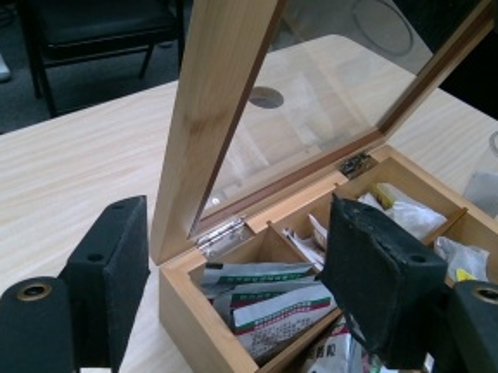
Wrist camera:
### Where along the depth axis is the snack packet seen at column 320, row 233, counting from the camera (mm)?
273

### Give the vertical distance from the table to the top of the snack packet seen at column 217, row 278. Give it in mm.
86

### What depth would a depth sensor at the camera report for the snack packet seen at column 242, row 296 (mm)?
217

